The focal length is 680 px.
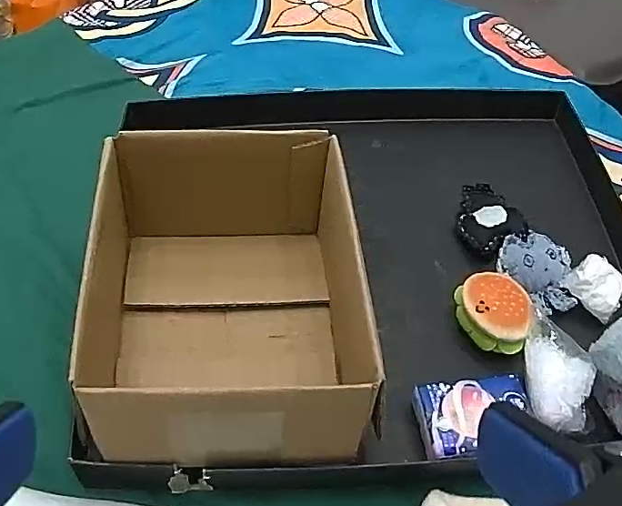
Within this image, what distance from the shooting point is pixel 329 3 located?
2.495 ft

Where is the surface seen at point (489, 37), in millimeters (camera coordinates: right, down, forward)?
(201, -237, 711)

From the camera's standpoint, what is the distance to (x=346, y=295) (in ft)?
1.29

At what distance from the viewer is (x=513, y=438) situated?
4.77 inches

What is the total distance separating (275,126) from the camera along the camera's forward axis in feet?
1.93

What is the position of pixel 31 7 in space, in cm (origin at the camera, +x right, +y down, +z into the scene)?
(-62.4, -55.6, 136.8)

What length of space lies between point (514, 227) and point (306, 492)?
25.3cm

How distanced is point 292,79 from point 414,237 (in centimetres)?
23.7

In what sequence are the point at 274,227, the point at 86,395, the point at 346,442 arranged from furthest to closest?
the point at 274,227 → the point at 346,442 → the point at 86,395

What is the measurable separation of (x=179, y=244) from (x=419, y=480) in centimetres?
23.5

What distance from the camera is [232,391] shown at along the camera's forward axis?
302 millimetres

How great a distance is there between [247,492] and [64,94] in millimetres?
453

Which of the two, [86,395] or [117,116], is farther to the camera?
[117,116]

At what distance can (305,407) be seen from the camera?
0.31 meters

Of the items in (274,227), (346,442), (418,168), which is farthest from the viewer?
(418,168)

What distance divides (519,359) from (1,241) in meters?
0.40

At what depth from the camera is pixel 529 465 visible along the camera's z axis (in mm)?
113

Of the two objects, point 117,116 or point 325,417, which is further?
point 117,116

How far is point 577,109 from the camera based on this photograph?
2.054ft

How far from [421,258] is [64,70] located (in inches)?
16.77

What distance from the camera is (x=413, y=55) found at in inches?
27.27

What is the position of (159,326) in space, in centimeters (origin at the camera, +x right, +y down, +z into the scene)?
(-9.8, 4.8, 43.2)

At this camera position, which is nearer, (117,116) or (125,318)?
(125,318)
